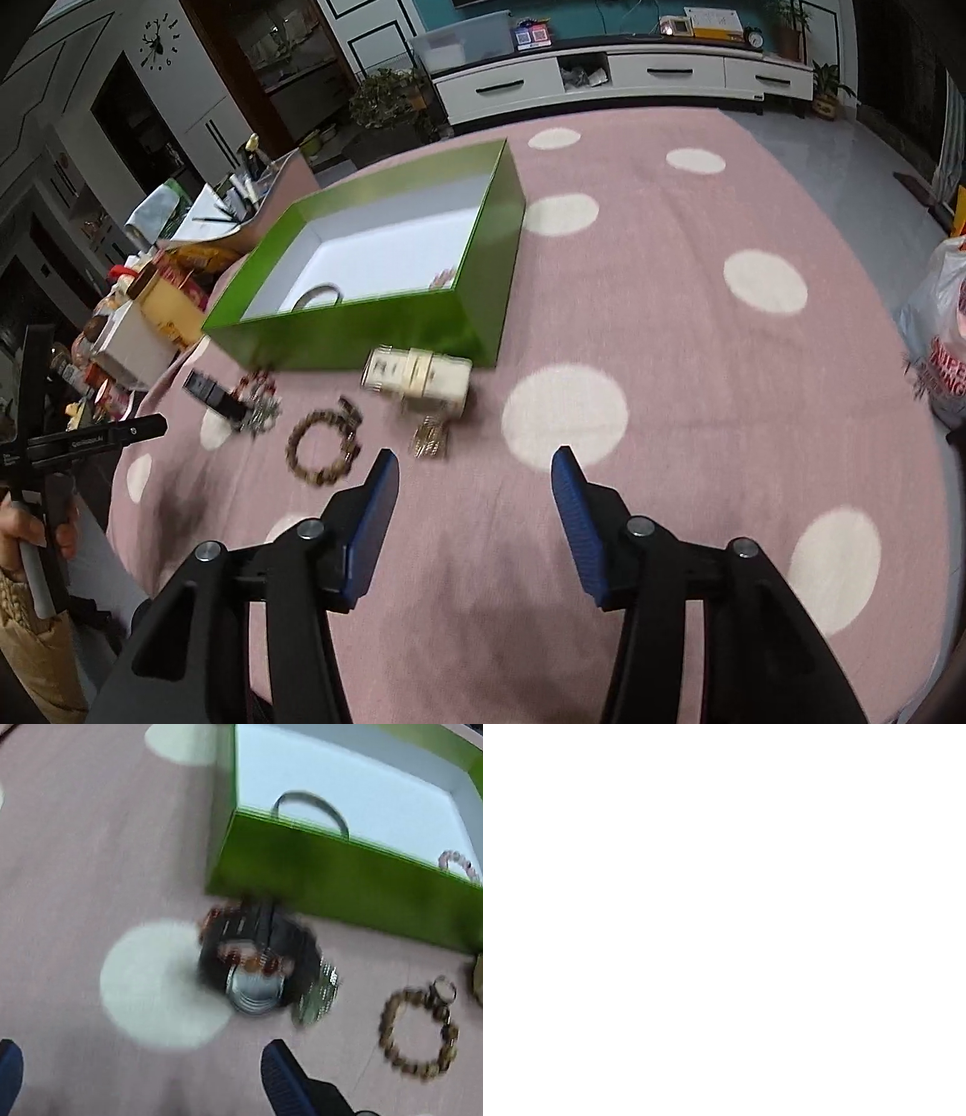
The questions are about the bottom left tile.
What distance separates the green box at (378, 888) from the camera?

It's 20.8 cm away.

How far away from the viewer does the point at (141, 737) sit?

Close to 28.1 cm.

If I'm looking through this camera, how far away is the point at (459, 915)?

The camera is 22.3 cm from the point at (459, 915).

Which is the more distant of the point at (300, 941) and the point at (67, 834)?

The more distant is the point at (67, 834).

How far off is the point at (164, 926) from whoever took this picture?

That's 20.9 cm.

Give me the range from the camera to the point at (53, 1075).

Approximately 15.5 cm.

What is the true 3D distance from the point at (53, 1075) to the green box at (378, 888)?

Close to 19.7 cm.

